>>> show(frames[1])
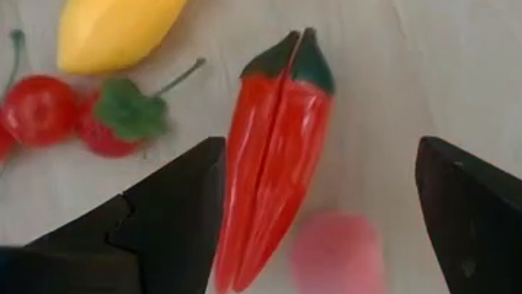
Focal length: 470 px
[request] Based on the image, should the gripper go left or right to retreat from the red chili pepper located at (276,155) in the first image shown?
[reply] right
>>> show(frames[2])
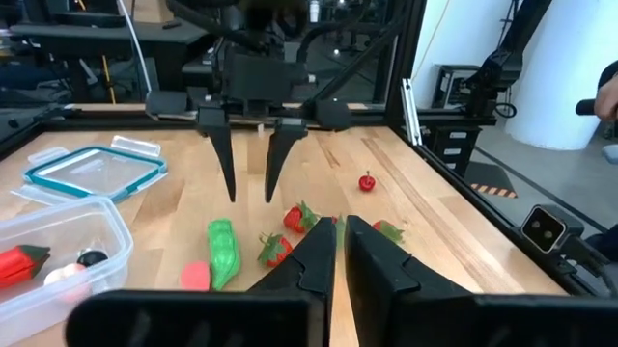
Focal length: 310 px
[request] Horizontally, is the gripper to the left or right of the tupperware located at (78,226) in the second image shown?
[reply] right
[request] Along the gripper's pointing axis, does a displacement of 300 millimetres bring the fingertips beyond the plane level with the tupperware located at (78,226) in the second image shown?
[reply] yes
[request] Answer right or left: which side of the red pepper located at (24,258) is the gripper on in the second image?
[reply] right
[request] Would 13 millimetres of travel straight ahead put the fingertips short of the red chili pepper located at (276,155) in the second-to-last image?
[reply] yes
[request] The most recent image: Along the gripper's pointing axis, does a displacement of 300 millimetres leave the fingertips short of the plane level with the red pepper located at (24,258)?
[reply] no
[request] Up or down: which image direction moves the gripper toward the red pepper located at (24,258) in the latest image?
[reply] down
